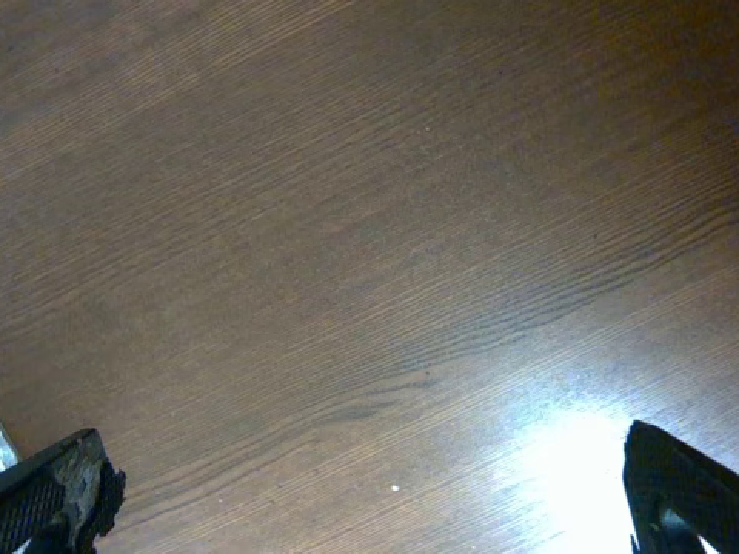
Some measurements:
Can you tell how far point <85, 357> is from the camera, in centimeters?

Around 35.8 centimeters

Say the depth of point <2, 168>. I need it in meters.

Around 0.348 meters

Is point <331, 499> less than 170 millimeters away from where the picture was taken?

Nope

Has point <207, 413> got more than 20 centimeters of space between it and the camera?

Yep

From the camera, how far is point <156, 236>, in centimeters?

Around 35.8 centimeters

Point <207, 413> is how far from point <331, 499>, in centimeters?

Around 11.4 centimeters

